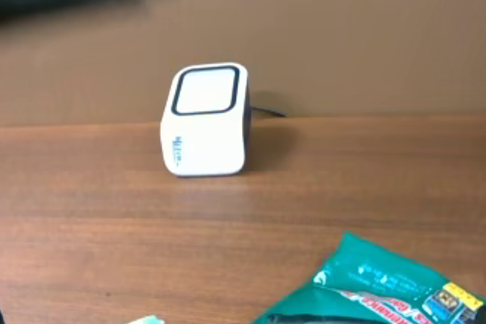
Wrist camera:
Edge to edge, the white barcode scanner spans 3.7 inches.
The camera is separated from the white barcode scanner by 19.8 inches.
